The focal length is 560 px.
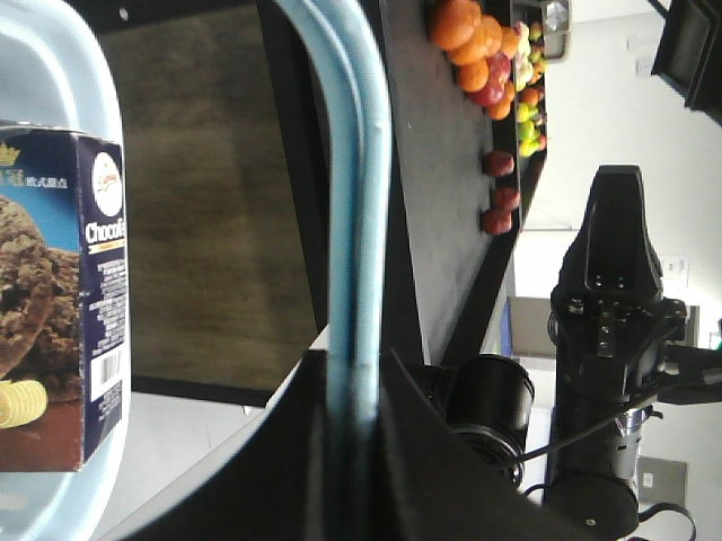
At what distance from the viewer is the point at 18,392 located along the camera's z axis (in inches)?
8.61

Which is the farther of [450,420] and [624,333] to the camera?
[450,420]

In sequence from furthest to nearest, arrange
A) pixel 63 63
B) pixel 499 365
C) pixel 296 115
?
pixel 296 115, pixel 499 365, pixel 63 63

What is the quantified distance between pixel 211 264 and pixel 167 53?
0.344m

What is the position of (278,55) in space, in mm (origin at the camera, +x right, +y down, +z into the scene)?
(-95, -260, 765)

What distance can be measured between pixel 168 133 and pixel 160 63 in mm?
107

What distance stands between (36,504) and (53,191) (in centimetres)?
14.1

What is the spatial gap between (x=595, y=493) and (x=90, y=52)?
1.263ft

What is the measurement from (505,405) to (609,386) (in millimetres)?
94

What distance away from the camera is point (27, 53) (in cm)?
23.4

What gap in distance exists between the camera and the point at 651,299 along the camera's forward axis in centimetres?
31.0

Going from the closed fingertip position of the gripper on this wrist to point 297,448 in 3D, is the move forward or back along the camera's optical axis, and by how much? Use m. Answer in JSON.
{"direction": "back", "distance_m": 0.040}

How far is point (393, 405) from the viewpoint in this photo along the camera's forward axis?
0.098 metres

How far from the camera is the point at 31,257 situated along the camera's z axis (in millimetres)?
215

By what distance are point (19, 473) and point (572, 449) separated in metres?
0.315

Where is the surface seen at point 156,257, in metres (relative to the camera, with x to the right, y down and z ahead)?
(-0.345, 0.021, 1.006)

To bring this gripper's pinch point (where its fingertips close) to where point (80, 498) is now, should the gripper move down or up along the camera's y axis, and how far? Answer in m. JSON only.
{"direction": "down", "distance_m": 0.082}

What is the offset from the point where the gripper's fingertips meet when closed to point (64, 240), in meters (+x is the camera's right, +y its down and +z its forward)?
(-0.110, -0.032, 0.096)

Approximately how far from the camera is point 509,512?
0.069 metres

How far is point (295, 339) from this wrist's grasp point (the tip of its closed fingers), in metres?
0.840

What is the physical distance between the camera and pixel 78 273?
0.222m

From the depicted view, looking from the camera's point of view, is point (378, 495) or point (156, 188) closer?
point (378, 495)

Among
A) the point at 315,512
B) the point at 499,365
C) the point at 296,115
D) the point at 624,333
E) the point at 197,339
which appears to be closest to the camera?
the point at 315,512

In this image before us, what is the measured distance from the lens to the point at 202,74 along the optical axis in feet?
2.713

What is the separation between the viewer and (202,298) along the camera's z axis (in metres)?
0.996

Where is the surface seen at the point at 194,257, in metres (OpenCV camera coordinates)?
(-0.266, 0.021, 0.969)

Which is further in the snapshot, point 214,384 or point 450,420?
point 214,384
